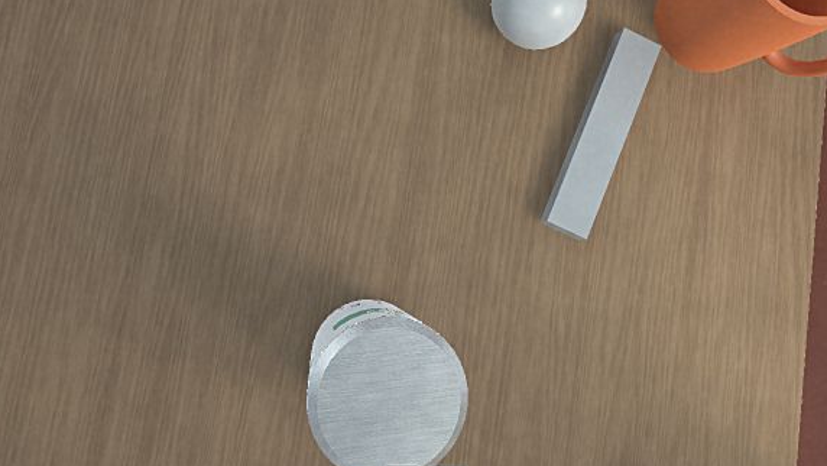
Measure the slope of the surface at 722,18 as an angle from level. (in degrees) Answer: 89
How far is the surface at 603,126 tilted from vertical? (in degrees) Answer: 90
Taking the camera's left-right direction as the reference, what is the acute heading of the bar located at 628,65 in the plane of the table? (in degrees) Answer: 66
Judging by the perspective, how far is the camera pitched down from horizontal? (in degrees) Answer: 81
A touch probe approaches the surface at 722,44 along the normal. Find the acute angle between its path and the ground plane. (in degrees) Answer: 2
